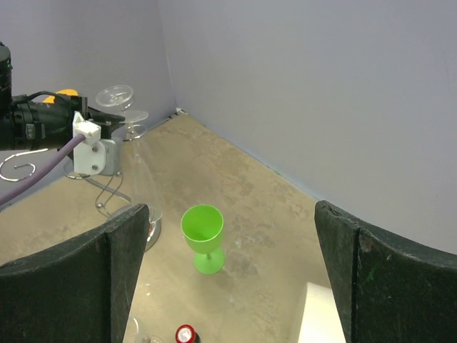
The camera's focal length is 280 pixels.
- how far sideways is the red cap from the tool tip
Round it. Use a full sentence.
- The off-center distance of the red cap from the gripper centerline is 9cm left.
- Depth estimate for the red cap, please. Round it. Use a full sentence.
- The depth at the red cap is 50cm.
